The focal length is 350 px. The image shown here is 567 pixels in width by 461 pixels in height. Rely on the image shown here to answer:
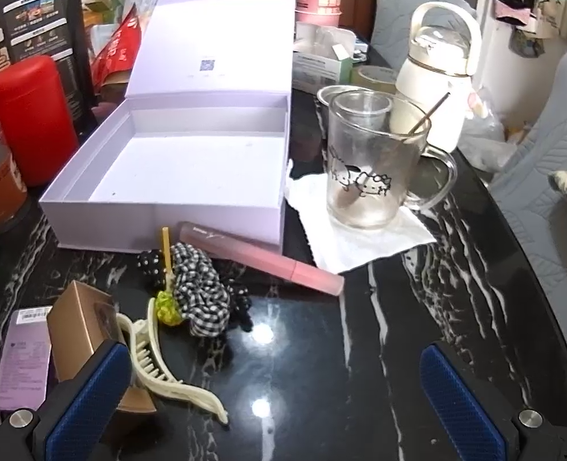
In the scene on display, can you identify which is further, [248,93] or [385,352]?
[248,93]

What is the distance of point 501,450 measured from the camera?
0.06 meters

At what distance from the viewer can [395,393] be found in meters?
0.21

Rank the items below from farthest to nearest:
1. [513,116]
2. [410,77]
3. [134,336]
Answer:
[513,116] > [410,77] > [134,336]

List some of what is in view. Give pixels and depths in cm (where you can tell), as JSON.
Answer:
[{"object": "glass mug", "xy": [369, 168]}, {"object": "white bottle", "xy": [441, 77], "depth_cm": 34.0}]

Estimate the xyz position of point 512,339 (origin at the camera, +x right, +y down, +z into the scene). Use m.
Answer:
(0.189, 0.088, 0.235)

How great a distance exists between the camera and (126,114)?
416mm

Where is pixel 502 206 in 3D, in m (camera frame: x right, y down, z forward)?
(0.370, -0.042, 0.511)

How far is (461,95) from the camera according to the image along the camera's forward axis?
0.35 m

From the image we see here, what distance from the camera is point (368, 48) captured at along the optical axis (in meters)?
0.77

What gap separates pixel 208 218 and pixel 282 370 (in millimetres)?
124

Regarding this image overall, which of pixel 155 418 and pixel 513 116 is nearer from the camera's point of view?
pixel 155 418

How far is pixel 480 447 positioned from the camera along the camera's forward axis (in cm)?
6.5

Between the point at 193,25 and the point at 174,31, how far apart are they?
0.095 ft

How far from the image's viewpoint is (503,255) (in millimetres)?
303

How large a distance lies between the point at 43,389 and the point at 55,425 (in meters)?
0.17

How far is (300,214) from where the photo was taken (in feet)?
0.99

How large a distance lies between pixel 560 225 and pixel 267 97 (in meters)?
0.45
